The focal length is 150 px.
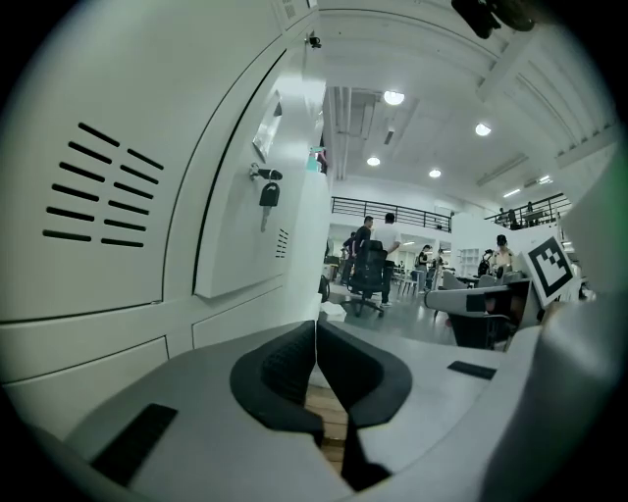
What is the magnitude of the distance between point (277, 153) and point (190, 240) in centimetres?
19.0

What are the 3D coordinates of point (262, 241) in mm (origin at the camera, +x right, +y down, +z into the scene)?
(-81, -12, 226)

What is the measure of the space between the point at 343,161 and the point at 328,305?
5856 mm

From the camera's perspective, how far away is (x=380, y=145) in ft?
14.34

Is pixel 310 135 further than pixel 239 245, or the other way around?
pixel 310 135

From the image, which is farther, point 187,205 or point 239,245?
point 239,245

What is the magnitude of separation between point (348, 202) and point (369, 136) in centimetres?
264.8

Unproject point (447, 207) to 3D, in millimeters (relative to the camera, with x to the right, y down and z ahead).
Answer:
(5405, -1699, 4663)

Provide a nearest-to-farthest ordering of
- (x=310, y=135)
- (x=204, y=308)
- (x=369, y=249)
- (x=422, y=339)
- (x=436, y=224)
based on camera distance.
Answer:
1. (x=204, y=308)
2. (x=310, y=135)
3. (x=422, y=339)
4. (x=369, y=249)
5. (x=436, y=224)

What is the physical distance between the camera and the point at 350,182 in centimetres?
600.6

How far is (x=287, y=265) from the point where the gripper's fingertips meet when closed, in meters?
0.30

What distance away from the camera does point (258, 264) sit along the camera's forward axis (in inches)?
8.81

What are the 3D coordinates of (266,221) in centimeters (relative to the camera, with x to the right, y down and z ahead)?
(-7.6, -4.5, 22.8)

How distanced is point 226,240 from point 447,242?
21.926 feet

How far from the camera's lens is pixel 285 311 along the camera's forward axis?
0.41 meters

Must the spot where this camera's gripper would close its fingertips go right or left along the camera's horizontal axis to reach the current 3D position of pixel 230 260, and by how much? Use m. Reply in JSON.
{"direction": "left", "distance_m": 0.100}

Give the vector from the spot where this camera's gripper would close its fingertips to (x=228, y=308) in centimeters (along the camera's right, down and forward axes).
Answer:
(-12.3, 2.6, 6.4)

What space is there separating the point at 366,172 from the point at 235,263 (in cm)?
679.0

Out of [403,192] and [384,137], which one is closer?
[384,137]

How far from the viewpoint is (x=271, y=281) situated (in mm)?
304

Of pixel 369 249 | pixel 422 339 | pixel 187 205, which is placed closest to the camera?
pixel 187 205

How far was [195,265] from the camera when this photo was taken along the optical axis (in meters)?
0.12

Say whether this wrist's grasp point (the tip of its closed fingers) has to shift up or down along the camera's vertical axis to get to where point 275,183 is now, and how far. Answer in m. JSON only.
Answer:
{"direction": "up", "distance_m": 0.124}

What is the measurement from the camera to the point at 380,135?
3.94 m

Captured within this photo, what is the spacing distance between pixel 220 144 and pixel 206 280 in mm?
137

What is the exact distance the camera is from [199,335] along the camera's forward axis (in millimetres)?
124

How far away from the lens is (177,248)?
0.10 metres
